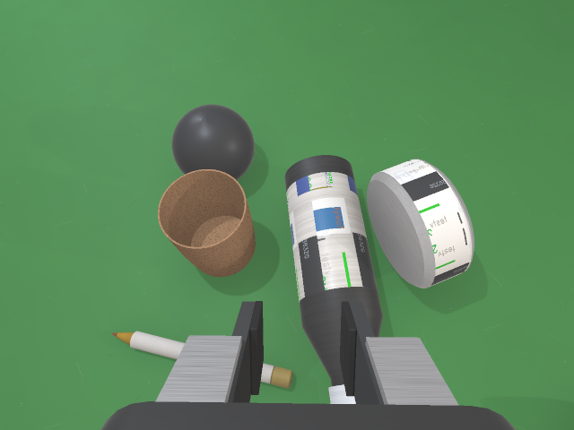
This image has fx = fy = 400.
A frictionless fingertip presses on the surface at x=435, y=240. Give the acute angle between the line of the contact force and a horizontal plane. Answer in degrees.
54
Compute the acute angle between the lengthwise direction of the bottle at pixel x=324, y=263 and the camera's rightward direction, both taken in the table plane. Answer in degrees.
84
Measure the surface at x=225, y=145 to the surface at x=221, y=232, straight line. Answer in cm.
7
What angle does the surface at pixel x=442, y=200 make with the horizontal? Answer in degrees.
7
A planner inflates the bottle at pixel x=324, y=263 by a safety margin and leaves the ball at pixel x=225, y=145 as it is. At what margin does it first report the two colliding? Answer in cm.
3
